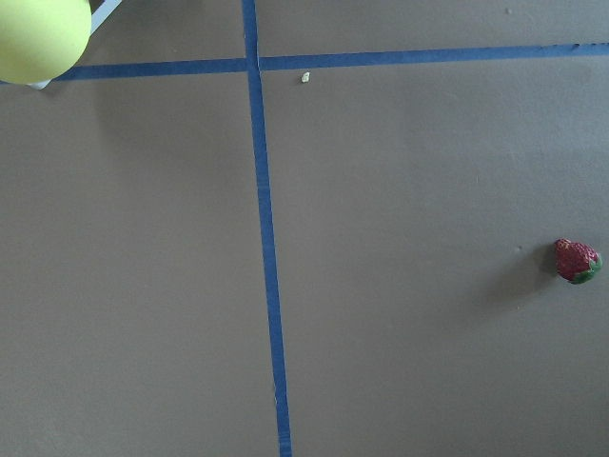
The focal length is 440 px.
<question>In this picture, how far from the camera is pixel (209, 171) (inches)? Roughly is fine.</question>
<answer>13 inches</answer>
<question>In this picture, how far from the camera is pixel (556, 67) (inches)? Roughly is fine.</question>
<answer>14 inches</answer>
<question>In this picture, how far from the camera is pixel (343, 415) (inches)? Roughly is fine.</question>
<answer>14 inches</answer>
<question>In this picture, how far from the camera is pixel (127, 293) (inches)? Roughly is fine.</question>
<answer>13 inches</answer>
